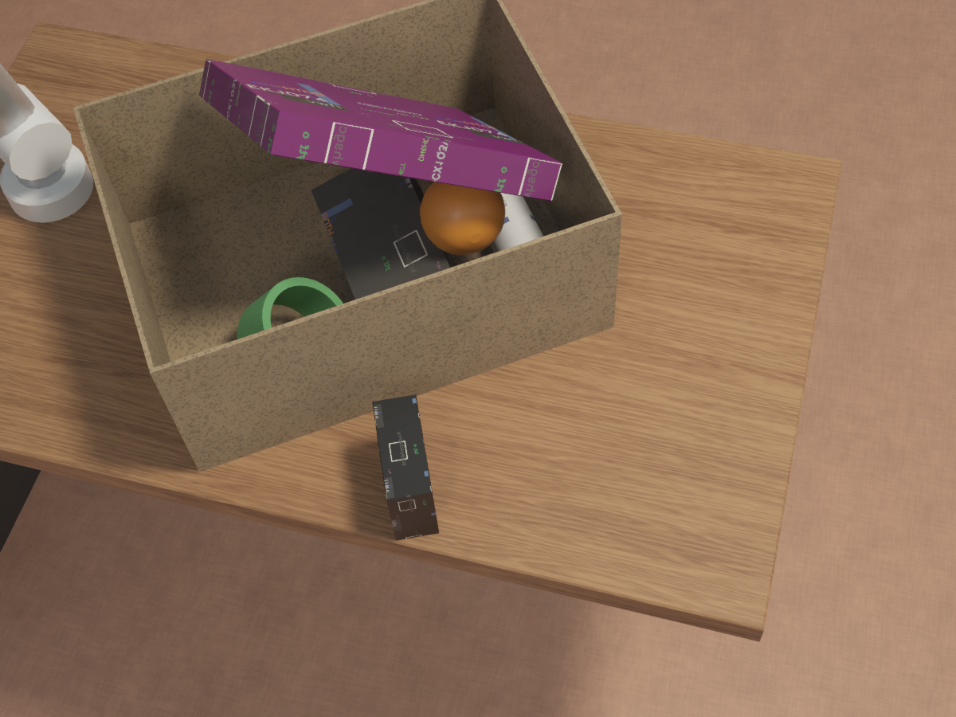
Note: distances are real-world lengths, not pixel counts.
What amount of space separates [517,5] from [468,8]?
4.272ft

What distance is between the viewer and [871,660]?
1.800 m

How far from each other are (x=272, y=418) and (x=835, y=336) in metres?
1.202

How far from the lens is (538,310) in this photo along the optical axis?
1.152 metres

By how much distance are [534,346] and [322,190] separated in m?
0.251

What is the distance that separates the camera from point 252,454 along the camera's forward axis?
1.171 meters

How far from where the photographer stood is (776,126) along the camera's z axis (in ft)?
7.580

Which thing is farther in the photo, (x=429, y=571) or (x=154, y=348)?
(x=429, y=571)

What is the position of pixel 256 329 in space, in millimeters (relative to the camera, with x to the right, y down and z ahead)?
(-192, -25, 1139)

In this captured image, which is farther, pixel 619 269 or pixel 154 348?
pixel 619 269

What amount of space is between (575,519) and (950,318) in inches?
46.74

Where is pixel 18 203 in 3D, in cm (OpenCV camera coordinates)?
(-45.4, -15.3, 129.6)

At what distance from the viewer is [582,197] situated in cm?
116.2

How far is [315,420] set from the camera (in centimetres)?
116.4

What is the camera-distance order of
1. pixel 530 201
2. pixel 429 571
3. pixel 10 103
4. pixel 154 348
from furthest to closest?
pixel 429 571
pixel 530 201
pixel 10 103
pixel 154 348

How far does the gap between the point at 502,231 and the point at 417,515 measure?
297mm

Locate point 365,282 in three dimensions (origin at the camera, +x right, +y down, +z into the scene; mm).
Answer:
(-101, -68, 1180)

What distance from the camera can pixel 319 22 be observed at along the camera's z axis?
8.195 ft

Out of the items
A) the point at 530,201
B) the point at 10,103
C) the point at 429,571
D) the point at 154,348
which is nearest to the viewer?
the point at 154,348

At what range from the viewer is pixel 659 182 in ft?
4.305

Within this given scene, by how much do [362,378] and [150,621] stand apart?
0.902m

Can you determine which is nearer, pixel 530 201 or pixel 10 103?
pixel 10 103

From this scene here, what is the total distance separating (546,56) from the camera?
2425 mm
